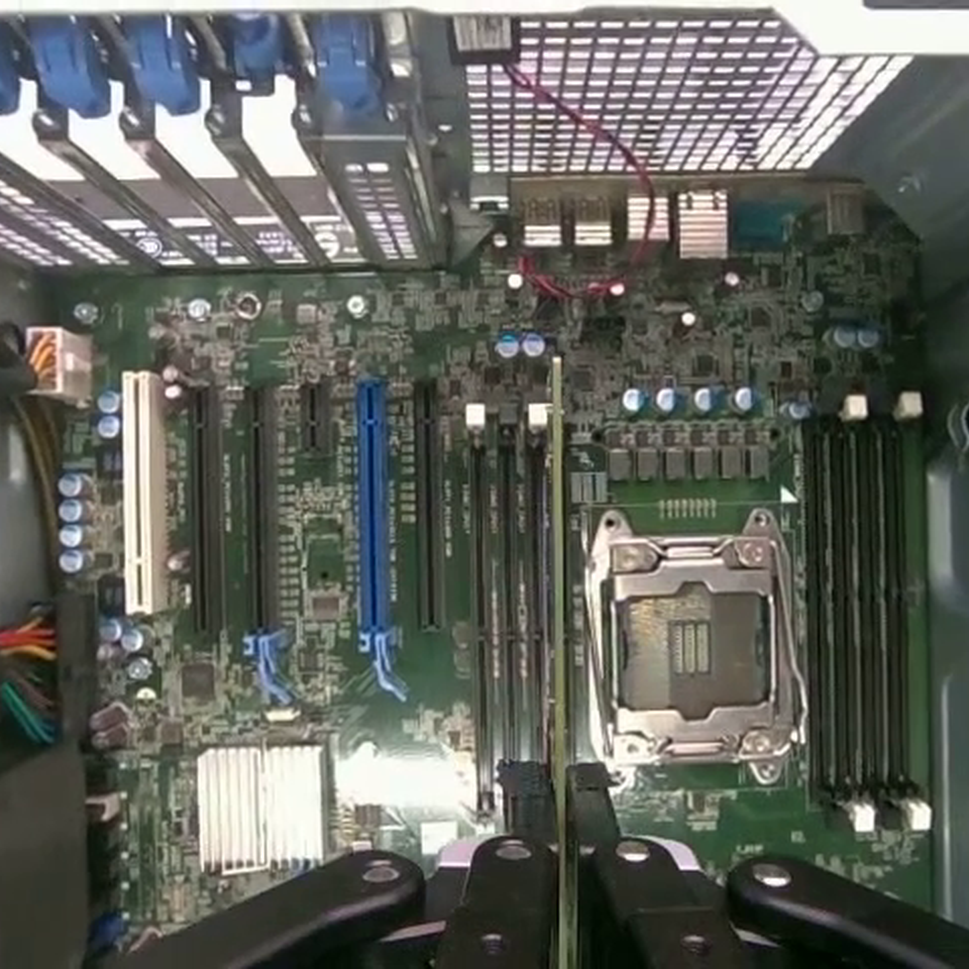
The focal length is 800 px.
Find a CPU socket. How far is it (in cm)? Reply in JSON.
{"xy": [691, 665], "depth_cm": 29.3}
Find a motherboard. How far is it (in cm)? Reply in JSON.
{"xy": [328, 459], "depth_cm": 29.4}
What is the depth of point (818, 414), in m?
0.287
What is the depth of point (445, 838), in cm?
29.2
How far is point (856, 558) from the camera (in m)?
0.296
